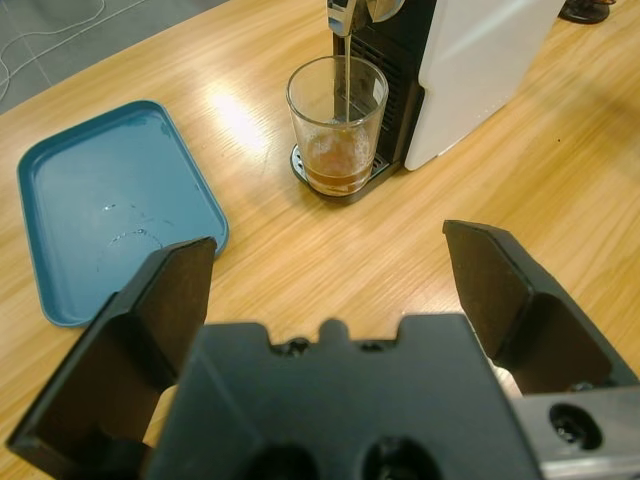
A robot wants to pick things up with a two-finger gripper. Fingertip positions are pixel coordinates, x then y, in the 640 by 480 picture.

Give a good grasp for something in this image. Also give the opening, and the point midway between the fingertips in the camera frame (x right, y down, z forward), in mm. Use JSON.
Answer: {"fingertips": [[180, 169], [205, 158]], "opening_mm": 29, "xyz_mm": [-144, -102, 320]}

